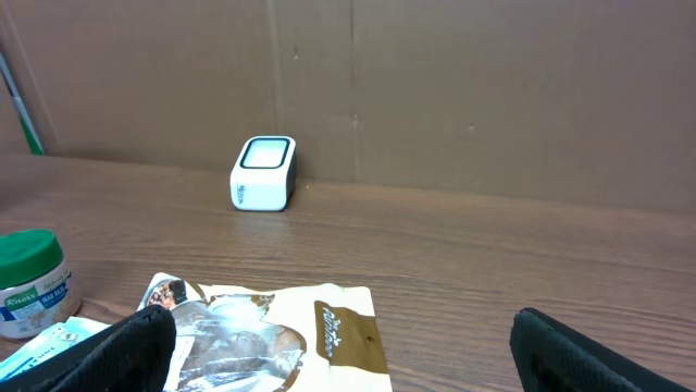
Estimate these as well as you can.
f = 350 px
fingertips to the green round cap along approach axis ... 0.197 m
the green-capped container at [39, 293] forward distance from tips along the gripper's axis ... 0.181 m
side offset from the jaws to the green round cap ... Left: 0.290 m
